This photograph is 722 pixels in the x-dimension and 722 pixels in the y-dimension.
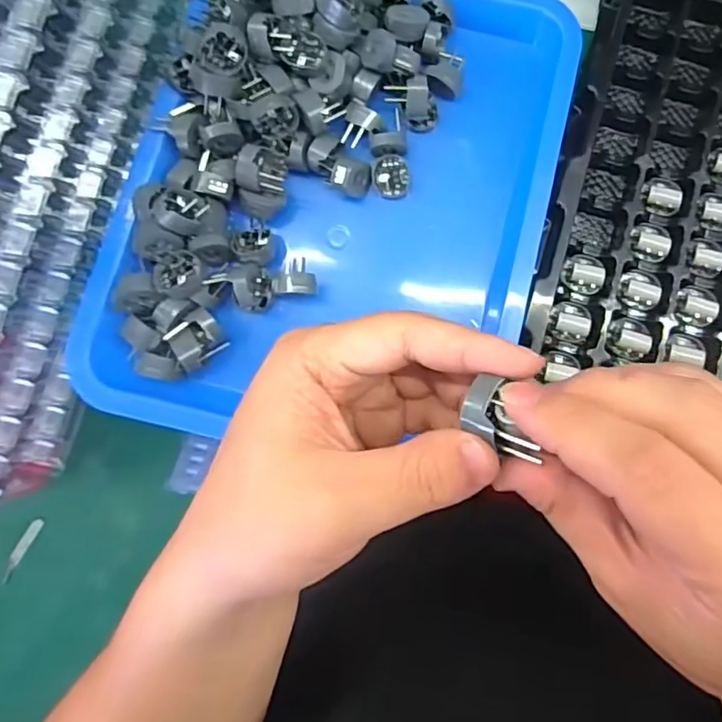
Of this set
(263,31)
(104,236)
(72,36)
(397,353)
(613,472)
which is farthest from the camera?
(104,236)

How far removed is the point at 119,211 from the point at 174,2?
14.4 centimetres

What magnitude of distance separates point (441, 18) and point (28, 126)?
0.250 m

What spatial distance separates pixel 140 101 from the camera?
1.245ft

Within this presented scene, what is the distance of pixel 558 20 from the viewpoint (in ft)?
1.086

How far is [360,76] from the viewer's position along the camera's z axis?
361mm

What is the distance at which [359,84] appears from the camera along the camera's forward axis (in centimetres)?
36.2

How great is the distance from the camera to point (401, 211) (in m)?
0.387

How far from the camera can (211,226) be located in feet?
1.230

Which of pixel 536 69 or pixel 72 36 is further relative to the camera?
pixel 536 69

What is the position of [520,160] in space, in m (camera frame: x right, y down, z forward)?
(0.109, -0.136, 0.359)

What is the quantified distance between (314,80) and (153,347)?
0.196m

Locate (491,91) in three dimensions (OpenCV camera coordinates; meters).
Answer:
(0.090, -0.187, 0.363)

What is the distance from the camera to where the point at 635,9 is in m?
0.350

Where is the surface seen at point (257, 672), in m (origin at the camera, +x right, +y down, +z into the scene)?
(-0.040, 0.133, 0.298)

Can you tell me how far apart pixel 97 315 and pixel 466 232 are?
234 millimetres

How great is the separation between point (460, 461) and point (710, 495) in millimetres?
74

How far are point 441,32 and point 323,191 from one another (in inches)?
5.44

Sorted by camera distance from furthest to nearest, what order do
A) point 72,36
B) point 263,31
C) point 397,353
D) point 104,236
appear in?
point 104,236
point 263,31
point 72,36
point 397,353

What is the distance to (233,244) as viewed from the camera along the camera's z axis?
15.05 inches

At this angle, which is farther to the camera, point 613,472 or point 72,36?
point 72,36

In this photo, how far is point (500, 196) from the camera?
0.366 meters

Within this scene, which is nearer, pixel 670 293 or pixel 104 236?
pixel 670 293
